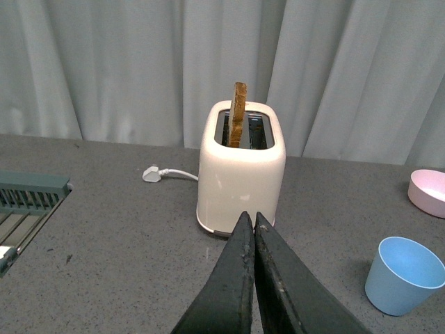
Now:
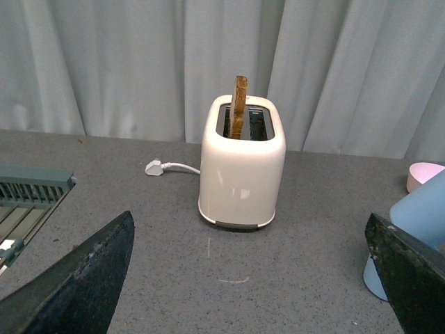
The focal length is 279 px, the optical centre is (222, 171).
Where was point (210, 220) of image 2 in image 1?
[208, 229]
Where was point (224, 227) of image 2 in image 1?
[223, 236]
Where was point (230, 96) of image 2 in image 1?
[229, 102]
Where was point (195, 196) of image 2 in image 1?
[193, 203]
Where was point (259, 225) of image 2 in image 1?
hidden
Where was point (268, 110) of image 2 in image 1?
[268, 116]
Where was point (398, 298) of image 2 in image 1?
on the gripper
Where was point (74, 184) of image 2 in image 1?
[70, 190]
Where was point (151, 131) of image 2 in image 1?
[149, 135]
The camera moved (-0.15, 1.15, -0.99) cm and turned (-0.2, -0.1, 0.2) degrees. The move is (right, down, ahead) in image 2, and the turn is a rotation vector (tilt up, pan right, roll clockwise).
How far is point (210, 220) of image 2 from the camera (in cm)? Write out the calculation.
Match in image 1: (208, 229)
Lens distortion: small
Corrected for the turn = (208, 229) rotated by (0.2, 0.1, -0.2) degrees = (209, 228)
Shift in y = 228 - 220 = 8 px, too small to triangulate
Depth ≈ 47.2 cm
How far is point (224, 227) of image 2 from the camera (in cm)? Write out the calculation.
Match in image 1: (223, 236)
Lens distortion: small
Corrected for the turn = (223, 236) rotated by (0.2, 0.1, -0.2) degrees = (224, 235)
Shift in y = 235 - 227 = 8 px, too small to triangulate
Depth ≈ 48.6 cm
